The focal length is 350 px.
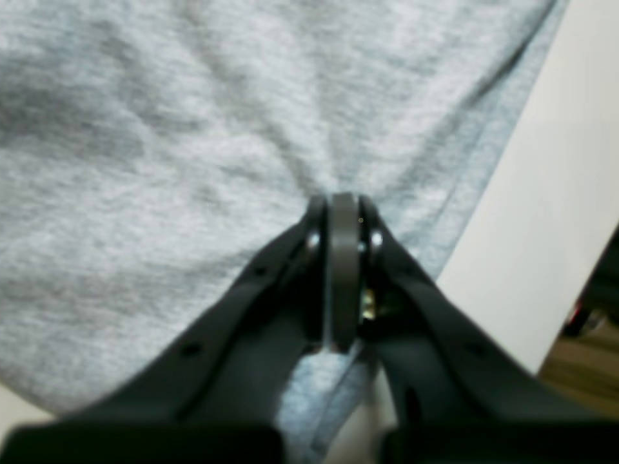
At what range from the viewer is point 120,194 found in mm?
132

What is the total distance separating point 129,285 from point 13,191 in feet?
0.175

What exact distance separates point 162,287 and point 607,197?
16.2 centimetres

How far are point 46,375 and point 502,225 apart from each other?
16.9 centimetres

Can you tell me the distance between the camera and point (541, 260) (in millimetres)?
118

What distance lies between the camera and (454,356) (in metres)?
0.059

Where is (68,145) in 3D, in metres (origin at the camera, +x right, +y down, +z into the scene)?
(-0.085, -0.031, 0.131)

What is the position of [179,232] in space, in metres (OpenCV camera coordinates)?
(-0.046, 0.000, 0.128)

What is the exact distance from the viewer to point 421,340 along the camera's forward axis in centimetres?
7.0

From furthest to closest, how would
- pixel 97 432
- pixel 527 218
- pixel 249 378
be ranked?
pixel 527 218
pixel 249 378
pixel 97 432

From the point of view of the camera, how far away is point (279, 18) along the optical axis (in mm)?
128

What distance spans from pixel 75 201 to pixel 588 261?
7.30 inches

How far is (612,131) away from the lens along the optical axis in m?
0.115

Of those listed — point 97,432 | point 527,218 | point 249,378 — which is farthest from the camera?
point 527,218

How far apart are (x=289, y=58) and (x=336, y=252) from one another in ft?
0.250

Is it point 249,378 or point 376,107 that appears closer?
point 249,378

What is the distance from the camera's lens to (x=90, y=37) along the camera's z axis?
12.7cm

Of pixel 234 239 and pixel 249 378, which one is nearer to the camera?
pixel 249 378

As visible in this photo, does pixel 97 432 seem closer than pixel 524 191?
Yes

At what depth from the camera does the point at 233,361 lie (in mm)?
66

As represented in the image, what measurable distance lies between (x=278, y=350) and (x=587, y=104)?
5.22 inches

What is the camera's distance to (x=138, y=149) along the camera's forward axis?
0.433 ft

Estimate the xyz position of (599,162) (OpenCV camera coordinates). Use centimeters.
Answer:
(10.4, -2.5, 11.6)
